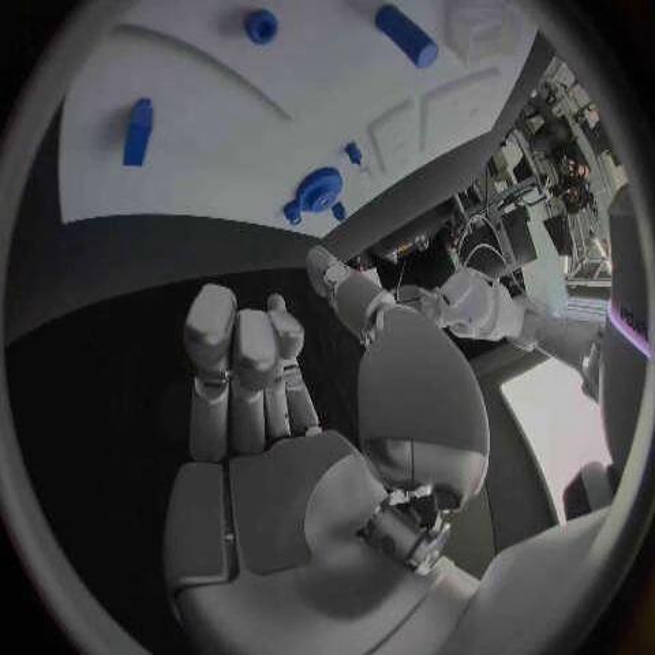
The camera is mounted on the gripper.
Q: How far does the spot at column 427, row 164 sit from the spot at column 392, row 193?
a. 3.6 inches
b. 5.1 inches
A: a
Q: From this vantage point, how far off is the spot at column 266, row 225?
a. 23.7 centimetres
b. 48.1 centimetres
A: a
